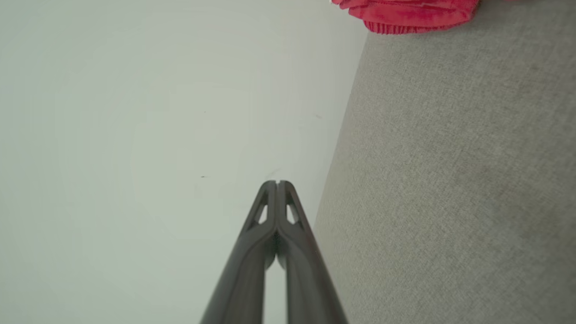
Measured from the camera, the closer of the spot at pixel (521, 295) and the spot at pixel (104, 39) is the spot at pixel (521, 295).
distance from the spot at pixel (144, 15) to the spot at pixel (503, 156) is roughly 22.8 in
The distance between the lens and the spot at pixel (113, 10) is 18.9 in.
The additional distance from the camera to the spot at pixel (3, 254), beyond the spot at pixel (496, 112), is 21.3 in.
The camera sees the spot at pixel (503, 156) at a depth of 5.4 in.
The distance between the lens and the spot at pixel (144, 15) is 19.2 in.
